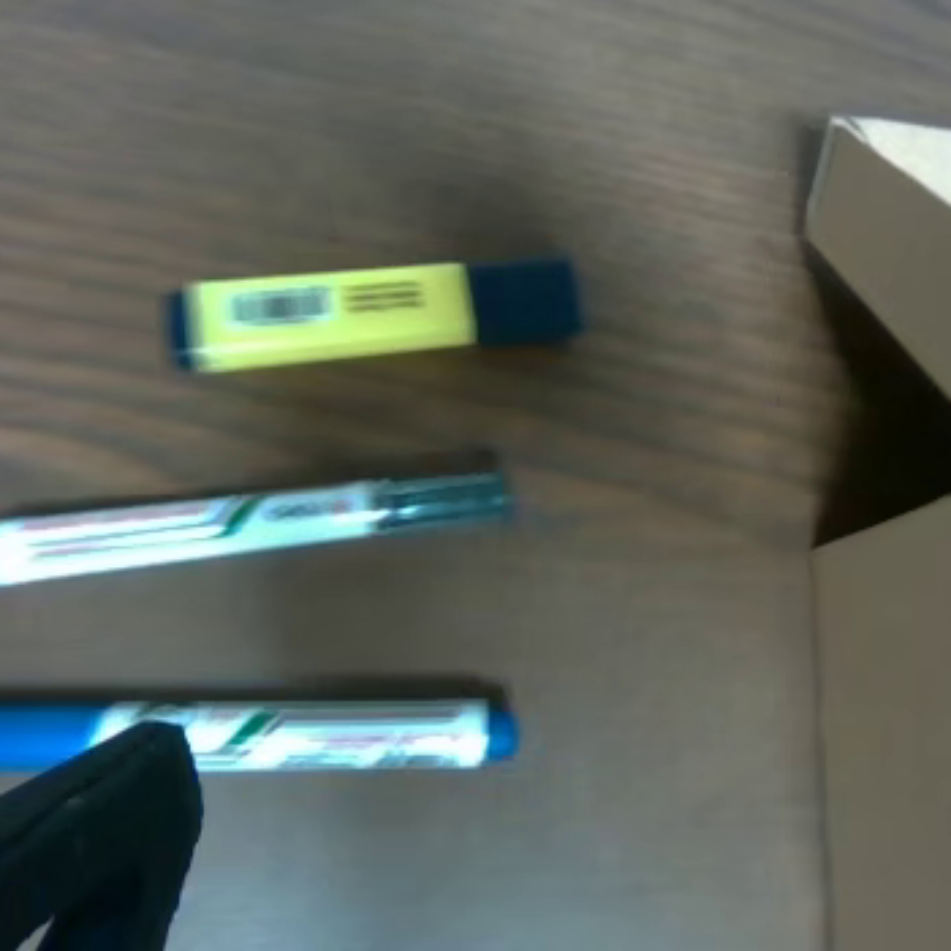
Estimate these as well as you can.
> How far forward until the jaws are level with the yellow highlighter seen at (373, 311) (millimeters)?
It's 170 mm.
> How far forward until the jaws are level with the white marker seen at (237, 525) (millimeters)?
It's 124 mm.
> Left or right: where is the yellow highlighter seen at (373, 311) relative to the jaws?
The answer is left.
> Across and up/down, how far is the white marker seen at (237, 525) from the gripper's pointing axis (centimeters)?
The gripper should go 9.1 cm to the left and 4.1 cm down.
